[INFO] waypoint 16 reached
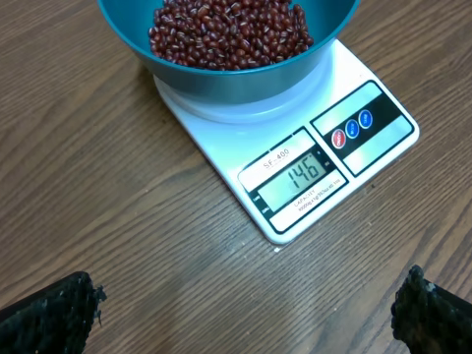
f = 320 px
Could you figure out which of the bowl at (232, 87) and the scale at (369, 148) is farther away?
the scale
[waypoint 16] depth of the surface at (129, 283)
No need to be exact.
roughly 235 mm
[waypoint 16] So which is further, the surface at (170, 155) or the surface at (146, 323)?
the surface at (170, 155)
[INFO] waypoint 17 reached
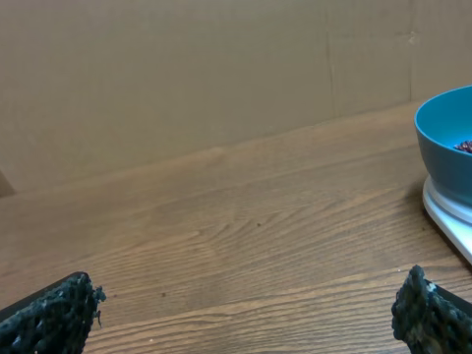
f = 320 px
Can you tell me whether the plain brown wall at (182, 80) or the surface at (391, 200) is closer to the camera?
the surface at (391, 200)
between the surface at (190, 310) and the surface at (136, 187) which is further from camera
the surface at (136, 187)
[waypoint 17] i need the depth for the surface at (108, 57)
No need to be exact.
roughly 546 mm
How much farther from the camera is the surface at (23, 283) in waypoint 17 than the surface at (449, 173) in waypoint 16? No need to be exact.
153 mm
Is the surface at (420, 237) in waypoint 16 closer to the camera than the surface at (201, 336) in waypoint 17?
yes
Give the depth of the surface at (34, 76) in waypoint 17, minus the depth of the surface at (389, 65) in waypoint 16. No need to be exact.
272 mm
